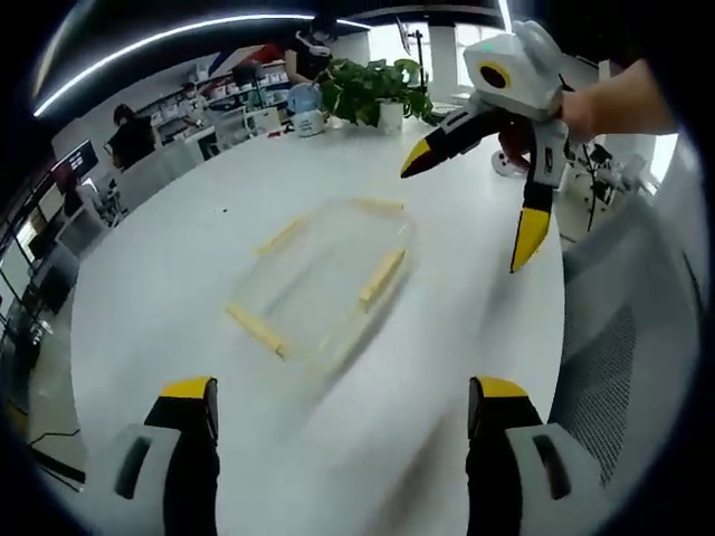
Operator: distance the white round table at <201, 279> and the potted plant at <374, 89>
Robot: about 680 mm
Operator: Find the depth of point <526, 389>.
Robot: about 155 mm
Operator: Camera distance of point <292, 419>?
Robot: about 168 mm
